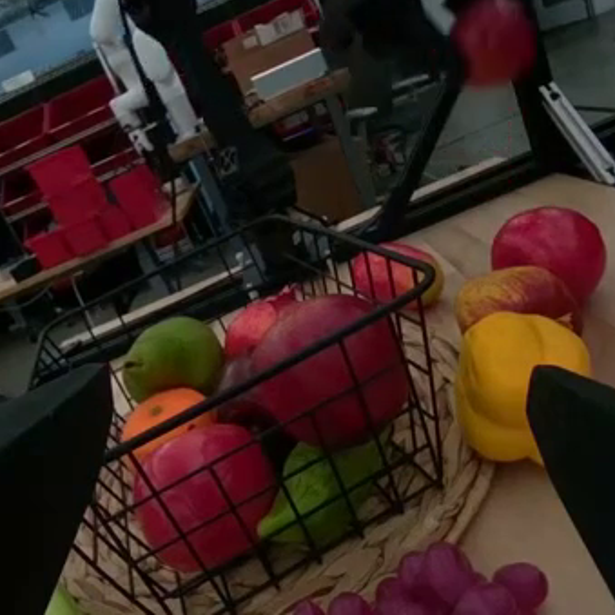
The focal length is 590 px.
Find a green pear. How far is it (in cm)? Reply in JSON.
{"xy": [176, 351], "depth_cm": 44.4}
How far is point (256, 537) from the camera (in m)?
0.305
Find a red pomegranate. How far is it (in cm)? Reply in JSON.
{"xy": [196, 505], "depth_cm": 29.6}
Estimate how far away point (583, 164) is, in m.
0.694
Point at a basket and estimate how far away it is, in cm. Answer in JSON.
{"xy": [387, 503], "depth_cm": 32.9}
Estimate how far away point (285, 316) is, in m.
0.310
